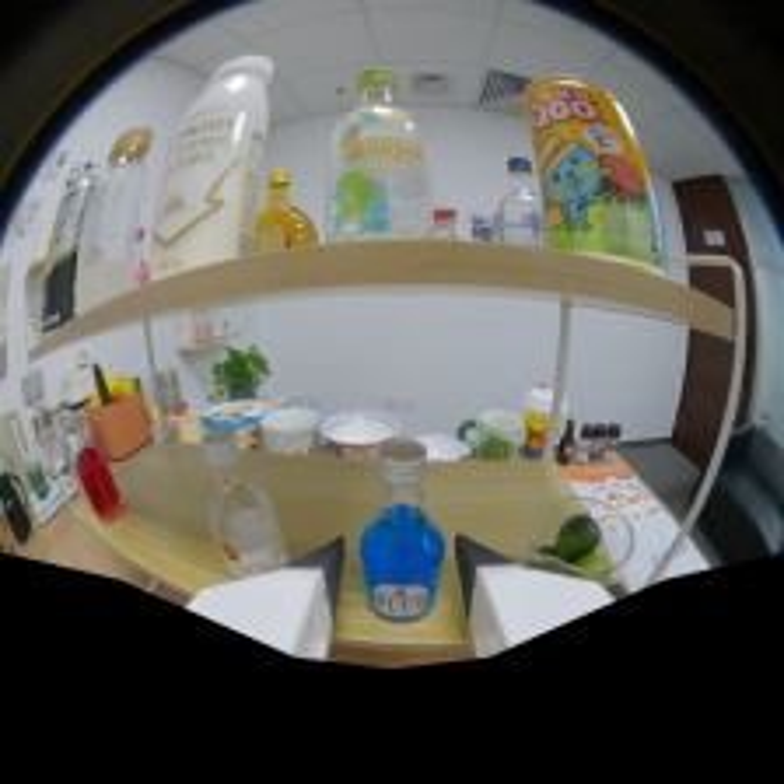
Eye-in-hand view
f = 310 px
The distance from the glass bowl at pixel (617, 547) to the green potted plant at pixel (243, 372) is 144 centimetres.
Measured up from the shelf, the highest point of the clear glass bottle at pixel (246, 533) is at 10 centimetres.
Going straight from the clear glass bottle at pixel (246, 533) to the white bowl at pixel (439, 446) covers 48 centimetres.
